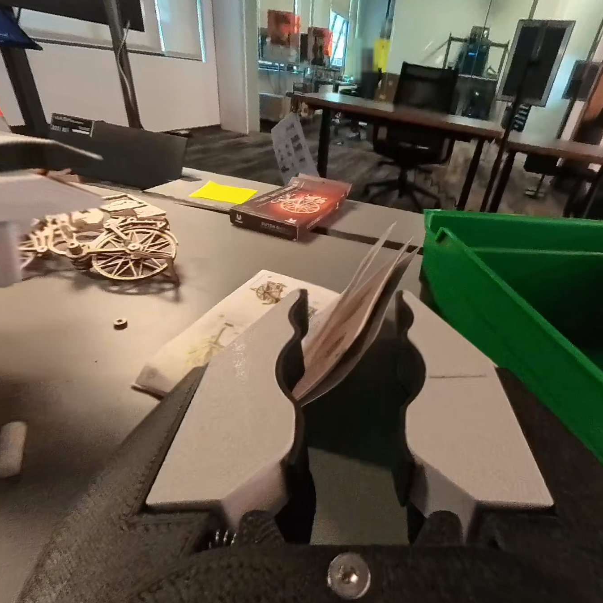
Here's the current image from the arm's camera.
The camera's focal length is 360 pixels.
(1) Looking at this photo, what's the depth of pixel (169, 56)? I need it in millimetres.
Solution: Somewhere near 4377 millimetres.
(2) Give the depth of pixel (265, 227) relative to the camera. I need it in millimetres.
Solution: The depth is 458 millimetres.
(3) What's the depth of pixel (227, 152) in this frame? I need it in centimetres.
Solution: Looks like 424.9 centimetres.
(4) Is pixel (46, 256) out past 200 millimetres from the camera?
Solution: Yes
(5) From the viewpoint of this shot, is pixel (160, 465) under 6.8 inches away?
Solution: Yes
